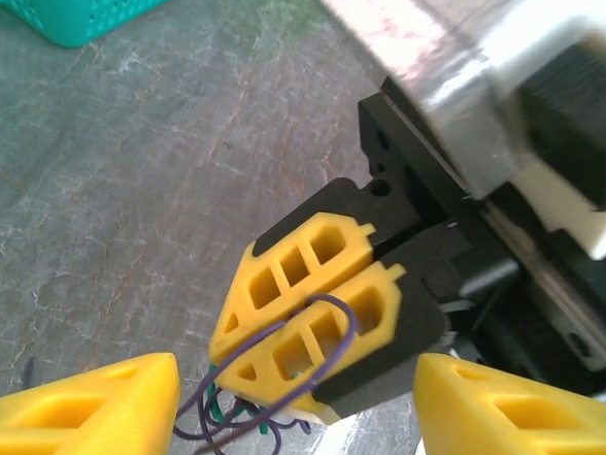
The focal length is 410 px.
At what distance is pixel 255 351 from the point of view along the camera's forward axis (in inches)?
4.56

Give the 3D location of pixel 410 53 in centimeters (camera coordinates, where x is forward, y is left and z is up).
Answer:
(6.2, -1.6, 2.7)

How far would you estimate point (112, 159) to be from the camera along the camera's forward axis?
0.267 metres

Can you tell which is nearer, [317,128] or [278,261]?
[278,261]

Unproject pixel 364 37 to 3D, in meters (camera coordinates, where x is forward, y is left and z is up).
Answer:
(0.067, -0.010, 0.032)

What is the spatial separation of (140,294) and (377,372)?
178 mm

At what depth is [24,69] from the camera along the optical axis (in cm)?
27.1

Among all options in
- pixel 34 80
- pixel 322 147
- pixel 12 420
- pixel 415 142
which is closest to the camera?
pixel 12 420

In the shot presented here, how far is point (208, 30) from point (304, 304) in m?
0.329

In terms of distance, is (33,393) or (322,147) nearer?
(33,393)

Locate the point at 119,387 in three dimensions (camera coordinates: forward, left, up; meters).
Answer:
(0.073, 0.033, -0.029)

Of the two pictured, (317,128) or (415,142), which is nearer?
(415,142)

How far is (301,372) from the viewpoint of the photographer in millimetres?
118

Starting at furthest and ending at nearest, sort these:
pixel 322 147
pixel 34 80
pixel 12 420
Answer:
pixel 322 147 → pixel 34 80 → pixel 12 420

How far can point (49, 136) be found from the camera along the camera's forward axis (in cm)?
25.7

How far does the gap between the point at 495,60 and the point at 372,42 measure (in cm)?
2.0

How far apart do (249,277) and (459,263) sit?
2.39 inches

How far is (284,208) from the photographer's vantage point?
30.5 centimetres

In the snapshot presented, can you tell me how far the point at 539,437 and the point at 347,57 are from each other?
0.422 metres

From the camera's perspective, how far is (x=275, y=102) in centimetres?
35.3

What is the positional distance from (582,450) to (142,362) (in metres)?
0.077

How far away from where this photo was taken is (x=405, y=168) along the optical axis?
0.392 ft

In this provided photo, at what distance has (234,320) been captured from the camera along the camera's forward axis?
0.125m
